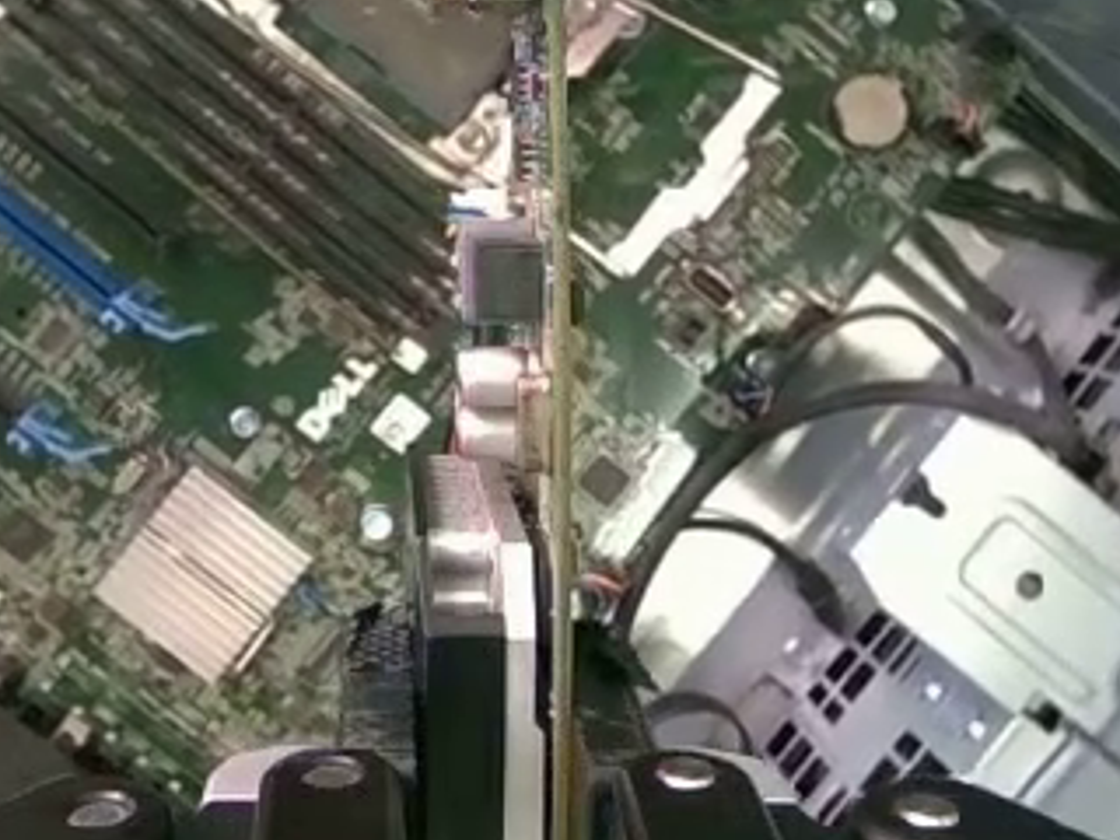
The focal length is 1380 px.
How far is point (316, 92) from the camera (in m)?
0.368
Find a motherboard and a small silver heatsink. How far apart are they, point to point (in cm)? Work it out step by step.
Motherboard: pixel (1, 274), depth ≈ 36.8 cm
Small silver heatsink: pixel (204, 579), depth ≈ 36.4 cm
Offset across the image ≈ 9.7 cm
Depth offset = 36.8 - 36.4 = 0.4 cm
Straight-line distance = sqrt(offset across the image^2 + depth offset^2) = sqrt(9.7^2 + 0.4^2) = 9.7 cm
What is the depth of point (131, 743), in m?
0.373
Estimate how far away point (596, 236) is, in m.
0.372
